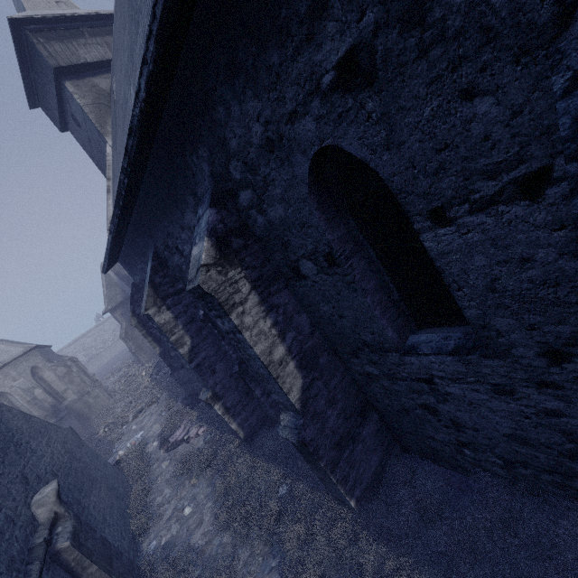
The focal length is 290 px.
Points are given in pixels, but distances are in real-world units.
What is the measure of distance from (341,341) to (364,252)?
5.36ft

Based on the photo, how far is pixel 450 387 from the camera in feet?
12.2

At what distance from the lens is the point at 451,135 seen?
6.91ft

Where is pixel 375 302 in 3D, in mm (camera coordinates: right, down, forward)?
(1133, 172, 3797)

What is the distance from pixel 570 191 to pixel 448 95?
1.09m

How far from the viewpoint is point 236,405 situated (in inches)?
328

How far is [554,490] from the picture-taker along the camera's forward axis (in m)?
3.53

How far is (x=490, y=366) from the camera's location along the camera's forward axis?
310cm

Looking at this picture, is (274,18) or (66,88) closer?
(274,18)

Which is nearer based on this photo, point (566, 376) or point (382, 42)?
point (382, 42)

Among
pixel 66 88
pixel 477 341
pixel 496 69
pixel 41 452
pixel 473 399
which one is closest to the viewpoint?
pixel 496 69

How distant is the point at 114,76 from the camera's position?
31.3ft

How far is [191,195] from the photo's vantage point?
4922 millimetres

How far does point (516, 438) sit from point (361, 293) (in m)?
2.54

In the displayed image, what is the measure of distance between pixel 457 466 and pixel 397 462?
0.96 metres

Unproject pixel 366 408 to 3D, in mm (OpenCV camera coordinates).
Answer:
(1417, 2196, 5305)

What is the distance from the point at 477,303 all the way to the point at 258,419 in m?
7.49

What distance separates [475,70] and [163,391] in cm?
2121

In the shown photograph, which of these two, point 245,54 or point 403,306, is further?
point 403,306

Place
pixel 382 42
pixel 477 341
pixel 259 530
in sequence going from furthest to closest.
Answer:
pixel 259 530 > pixel 477 341 > pixel 382 42

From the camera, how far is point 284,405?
4820 millimetres

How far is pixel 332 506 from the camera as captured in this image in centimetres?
523

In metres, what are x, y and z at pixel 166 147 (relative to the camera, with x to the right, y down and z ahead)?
(-1.92, -2.21, 4.52)
